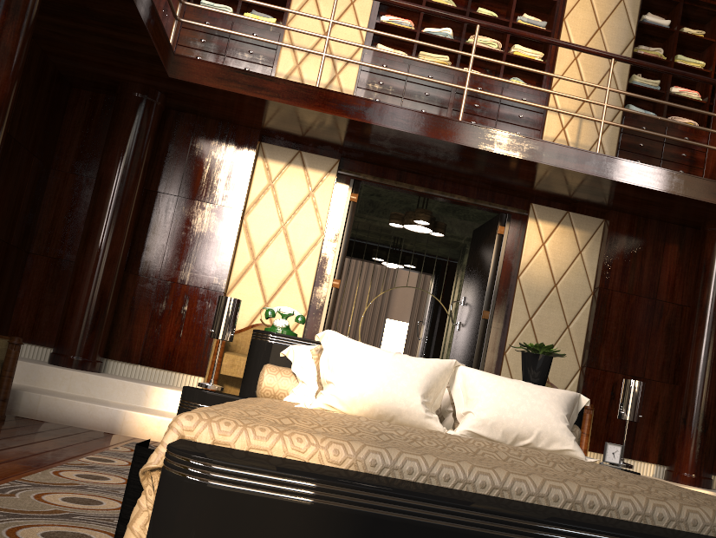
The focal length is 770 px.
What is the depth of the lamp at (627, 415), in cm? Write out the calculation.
Edges: (635, 379), (619, 467)
Physical span ≈ 40.0 cm
Apparent span = √((635 - 619)² + (467 - 379)²) = 89 px
Distance = focal length · physical span / apparent span = 770 · 40.0 / 89 = 346.1 cm
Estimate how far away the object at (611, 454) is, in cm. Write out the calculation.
Edges: (614, 443), (610, 465)
Physical span ≈ 9.7 cm
Apparent span = √((614 - 610)² + (465 - 443)²) = 22 px
Distance = focal length · physical span / apparent span = 770 · 9.7 / 22 = 339.5 cm
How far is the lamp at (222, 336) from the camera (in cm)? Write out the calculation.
Edges: (230, 296), (209, 390)
Physical span ≈ 40.1 cm
Apparent span = √((230 - 209)² + (390 - 296)²) = 96 px
Distance = focal length · physical span / apparent span = 770 · 40.1 / 96 = 321.6 cm
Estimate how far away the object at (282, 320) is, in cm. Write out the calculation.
Edges: (264, 315), (305, 323)
Physical span ≈ 19.1 cm
Apparent span = √((305 - 264)² + (323 - 315)²) = 42 px
Distance = focal length · physical span / apparent span = 770 · 19.1 / 42 = 350.2 cm
